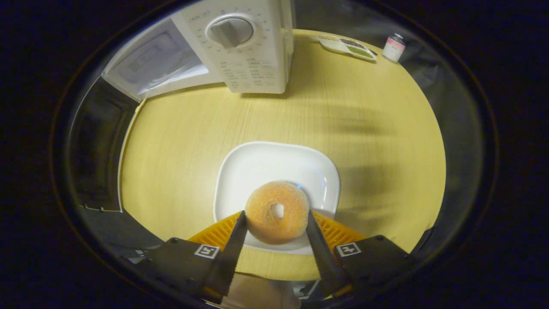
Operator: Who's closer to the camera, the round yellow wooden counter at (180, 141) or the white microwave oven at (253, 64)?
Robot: The white microwave oven.
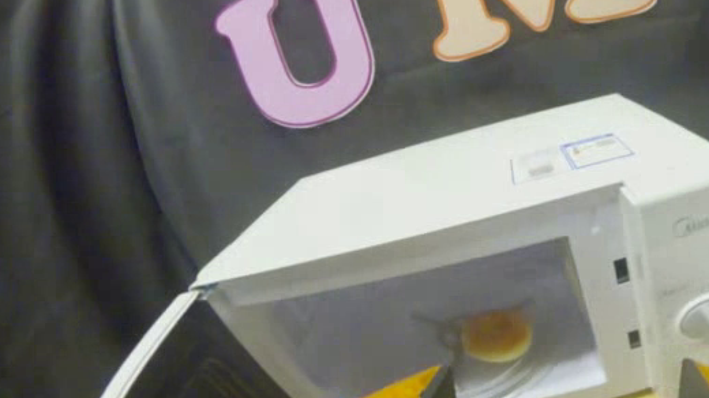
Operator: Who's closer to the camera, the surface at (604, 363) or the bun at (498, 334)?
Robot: The surface at (604, 363).
